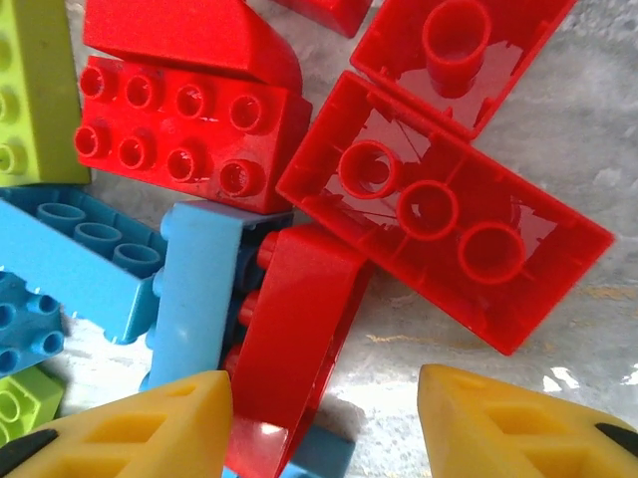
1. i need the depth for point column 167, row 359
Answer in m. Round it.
I'd estimate 0.10 metres.
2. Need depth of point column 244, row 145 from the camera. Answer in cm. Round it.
That's 10 centimetres.
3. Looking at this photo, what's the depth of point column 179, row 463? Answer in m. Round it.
It's 0.06 metres away.
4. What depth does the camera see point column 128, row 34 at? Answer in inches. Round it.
Maybe 4 inches.
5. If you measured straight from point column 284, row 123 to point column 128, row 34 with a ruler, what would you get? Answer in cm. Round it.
Somewhere around 4 centimetres.
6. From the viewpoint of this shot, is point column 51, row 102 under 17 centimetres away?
Yes
